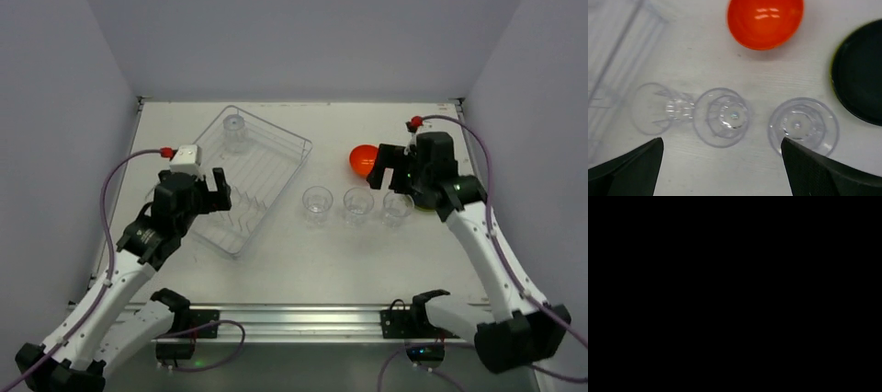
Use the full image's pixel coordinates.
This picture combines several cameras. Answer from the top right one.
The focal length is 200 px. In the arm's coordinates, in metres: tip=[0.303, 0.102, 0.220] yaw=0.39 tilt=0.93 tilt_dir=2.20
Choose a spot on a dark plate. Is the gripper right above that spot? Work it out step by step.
Dark plate: at (861, 76)
Going straight down, the gripper lands at: (758, 122)
Offset right in the picture ≈ 0.151 m
Offset up in the picture ≈ 0.069 m
Picture right, in the arm's axes = (cos(yaw), sin(yaw)) = (cos(0.39), sin(0.39)) = (0.925, 0.380)
Picture up, in the arm's axes = (-sin(yaw), cos(yaw)) = (-0.380, 0.925)
Move = offset right * picture right + offset up * picture up = 0.151 * (0.925, 0.380) + 0.069 * (-0.380, 0.925) = (0.113, 0.121) m
New position = tip + move = (0.303, 0.102) + (0.113, 0.121) = (0.416, 0.223) m
Distance to move = sqrt(0.113^2 + 0.121^2) = 0.166 m
Lined up (within 0.02 m)? 0.166 >= 0.02, so no
